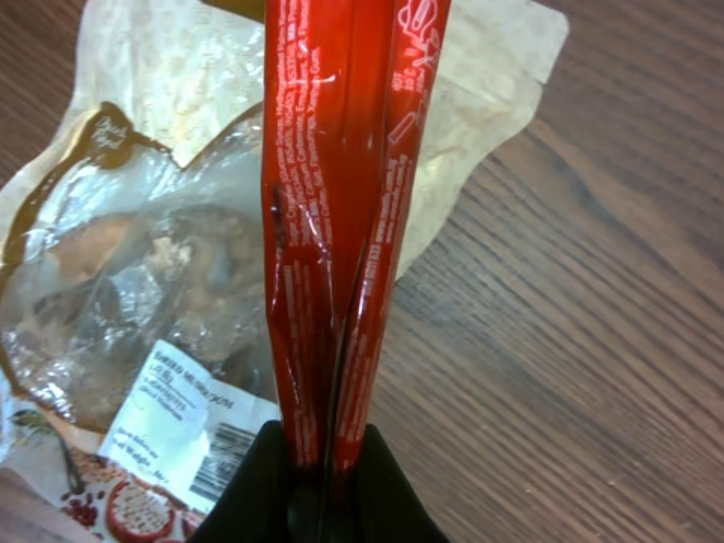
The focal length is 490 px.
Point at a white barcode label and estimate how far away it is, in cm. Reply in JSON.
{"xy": [233, 439], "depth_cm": 14.4}
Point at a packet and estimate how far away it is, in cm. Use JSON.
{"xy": [76, 346], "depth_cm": 14.9}
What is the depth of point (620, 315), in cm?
16.8
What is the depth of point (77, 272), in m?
0.15
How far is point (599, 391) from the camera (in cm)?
16.8
